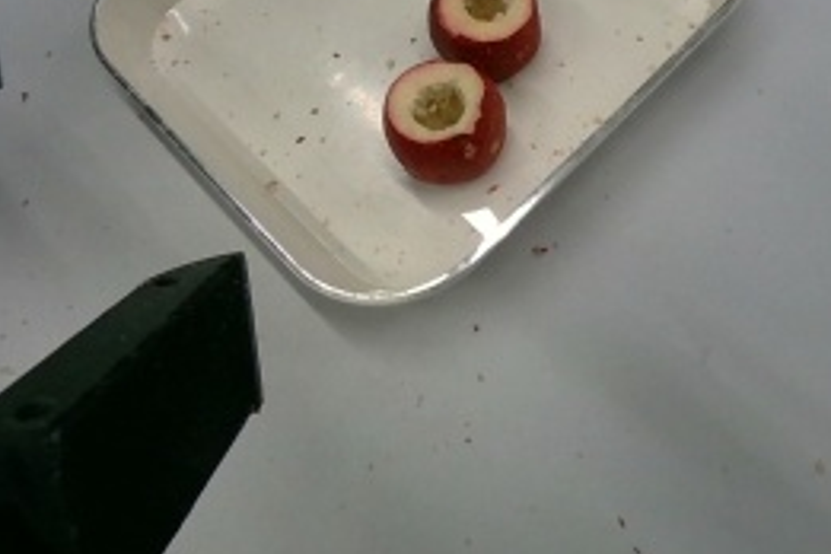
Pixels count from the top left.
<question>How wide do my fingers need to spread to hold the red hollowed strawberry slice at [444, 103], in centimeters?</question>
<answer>Around 2.9 cm, I'd say.</answer>
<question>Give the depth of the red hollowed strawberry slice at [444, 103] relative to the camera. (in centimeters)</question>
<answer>The red hollowed strawberry slice at [444, 103] sits about 17.7 cm away.</answer>
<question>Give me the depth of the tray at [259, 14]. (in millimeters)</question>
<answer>Roughly 214 mm from the viewpoint.</answer>
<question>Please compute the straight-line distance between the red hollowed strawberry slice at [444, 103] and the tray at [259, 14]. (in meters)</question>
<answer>I get 0.080 m.</answer>
